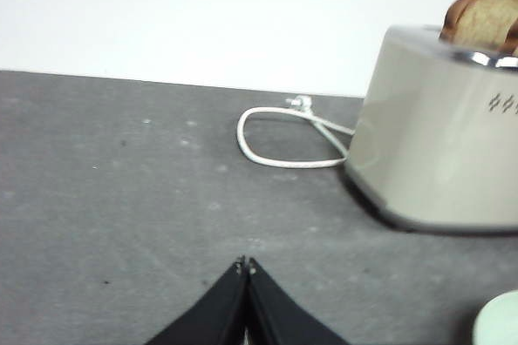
From the end effector fingertips to the toaster at (435, 130) it is 28.9 centimeters.
Getting the TCP in line with the bread at (483, 21) takes 24.1 centimeters to the right and 9.3 centimeters up.
The fingertips would draw level with the bread at (483, 21) after a forward move of 32.2 centimeters.
